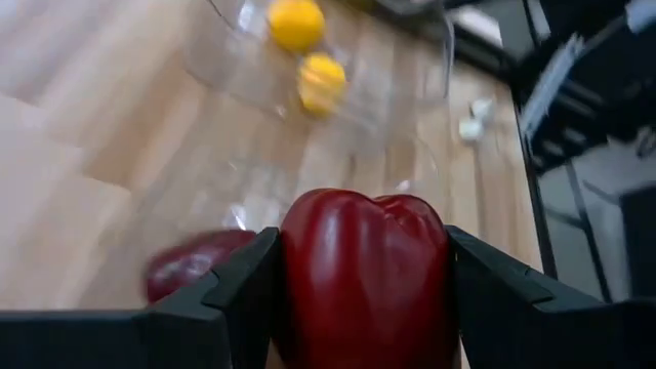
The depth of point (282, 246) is 9.6 cm.
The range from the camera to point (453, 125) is 45.4 cm.
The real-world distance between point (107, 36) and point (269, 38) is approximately 16.3 cm.
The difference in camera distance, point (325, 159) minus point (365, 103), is -5.8 cm.
